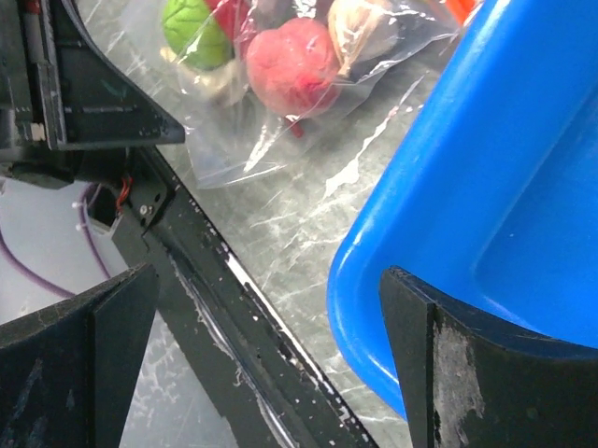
Which one's further back, the surface at [465, 154] or the surface at [433, 347]?

The surface at [465, 154].

Which one's further back, the surface at [555, 374] or the surface at [524, 127]?

The surface at [524, 127].

Which one's further back, the surface at [400, 32] or the surface at [205, 47]?

The surface at [205, 47].

